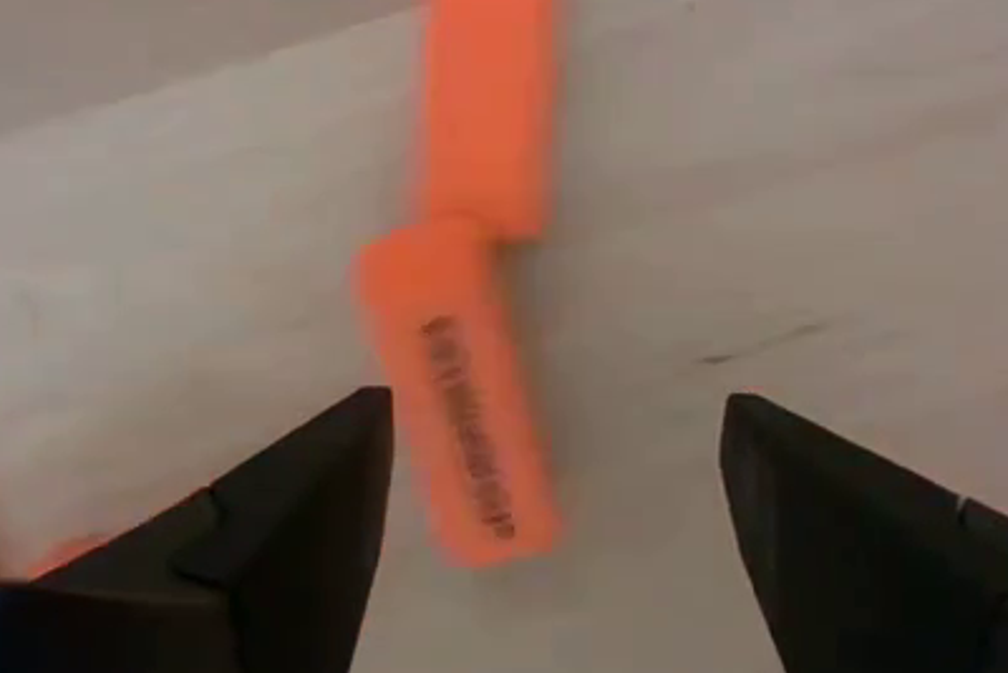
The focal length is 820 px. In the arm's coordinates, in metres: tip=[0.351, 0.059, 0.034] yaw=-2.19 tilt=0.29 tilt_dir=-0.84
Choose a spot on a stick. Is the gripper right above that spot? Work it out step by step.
Stick: pixel (464, 422)
Where the gripper would land: (531, 390)
Error right in the picture ≈ -0.011 m
Error up in the picture ≈ -0.005 m
Picture right, in the arm's axes = (cos(yaw), sin(yaw)) = (cos(-2.19), sin(-2.19)) = (-0.580, -0.814)
Picture up, in the arm's axes = (-sin(yaw), cos(yaw)) = (0.814, -0.580)
Move = error right × picture right + error up × picture up = -0.011 × (-0.580, -0.814) + (-0.005) × (0.814, -0.580) = (0.002, 0.012) m
Target = tip + move = (0.351, 0.059) + (0.002, 0.012) = (0.353, 0.071) m
Length of the move = √(0.002² + 0.012²) = 0.012 m
Lined up (within 0.02 m)? 0.012 < 0.02, so yes
